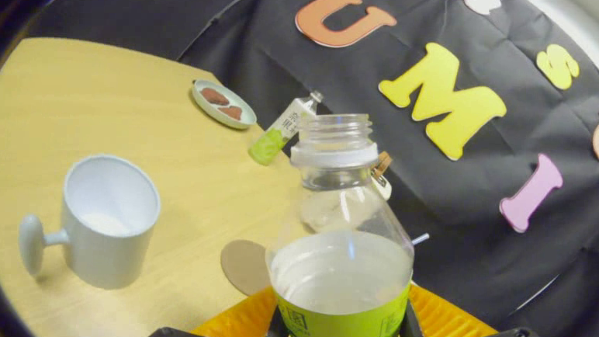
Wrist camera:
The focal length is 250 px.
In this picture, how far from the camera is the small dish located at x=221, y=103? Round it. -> Roughly 61 centimeters.
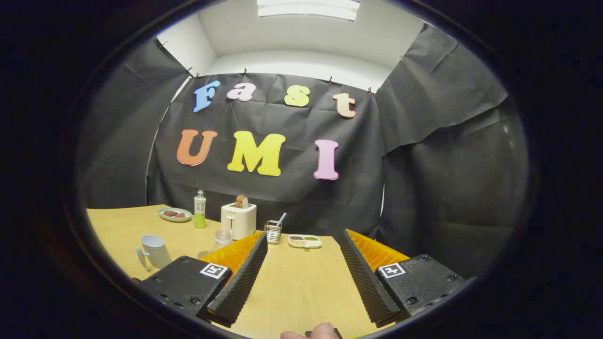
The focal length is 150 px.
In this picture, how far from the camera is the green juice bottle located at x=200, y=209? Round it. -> Roughly 58 centimeters.
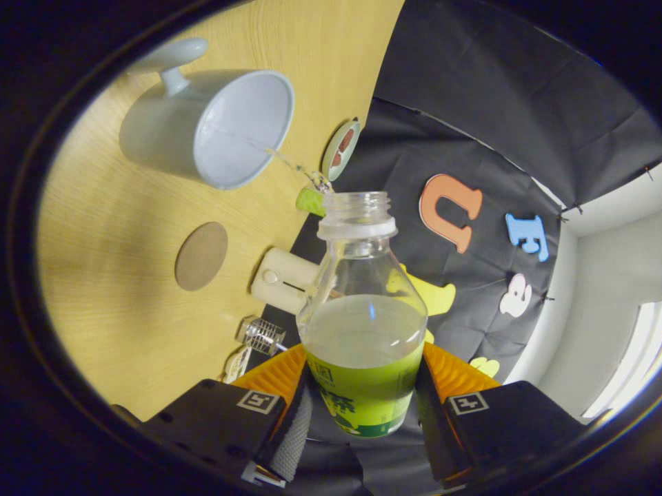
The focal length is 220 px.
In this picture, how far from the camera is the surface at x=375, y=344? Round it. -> Roughly 9 centimeters.
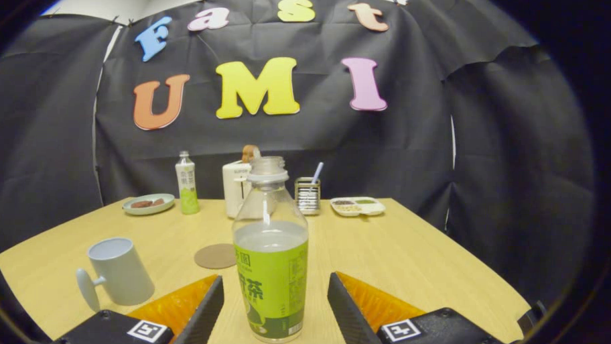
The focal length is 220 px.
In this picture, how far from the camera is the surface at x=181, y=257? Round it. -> Roughly 32 centimeters.
